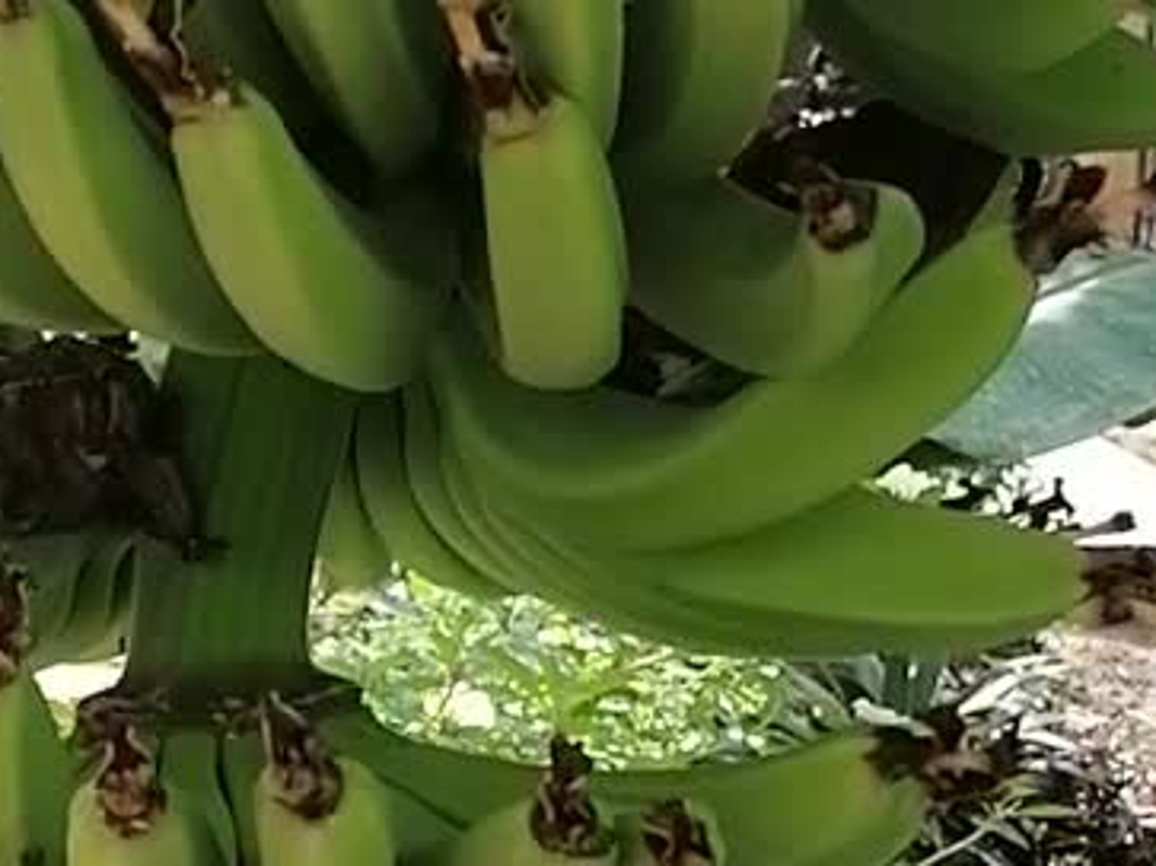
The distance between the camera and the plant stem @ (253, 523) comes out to 113.9 centimetres.
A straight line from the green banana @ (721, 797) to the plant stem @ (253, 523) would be 14.3 centimetres long.
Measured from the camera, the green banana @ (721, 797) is 116.4 centimetres away.
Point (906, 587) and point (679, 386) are 7.9 centimetres apart.
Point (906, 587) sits 113.3 centimetres from the camera.
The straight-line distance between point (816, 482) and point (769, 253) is 5.9 centimetres.
